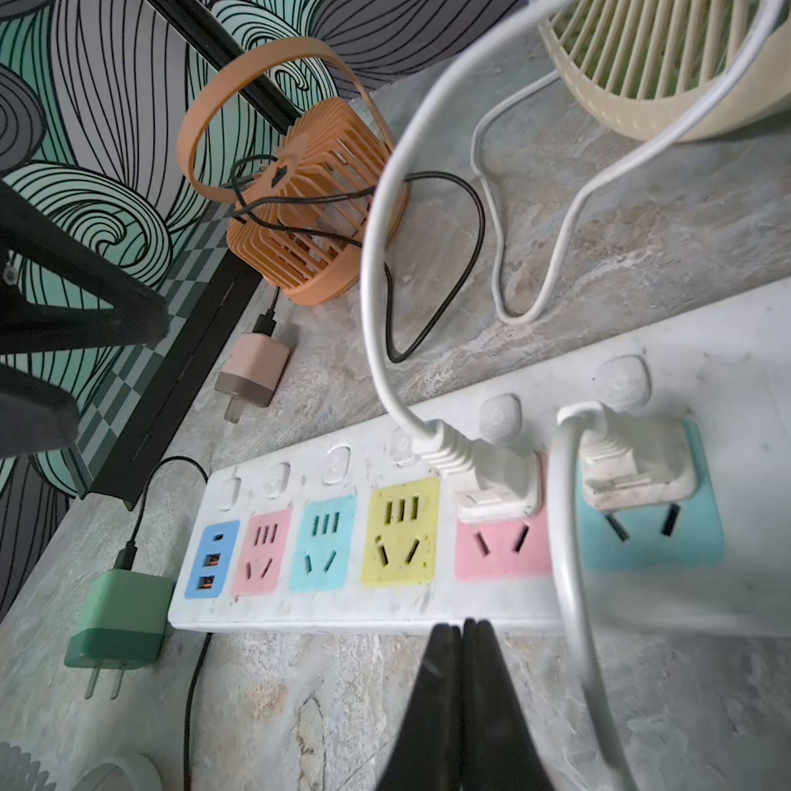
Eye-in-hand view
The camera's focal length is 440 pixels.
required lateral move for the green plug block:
Left.
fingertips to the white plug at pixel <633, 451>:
Right by 1.6 inches, up by 1.2 inches and forward by 0.9 inches.
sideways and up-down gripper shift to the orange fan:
Left by 3.1 inches and up by 3.4 inches.
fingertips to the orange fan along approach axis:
10.1 inches.
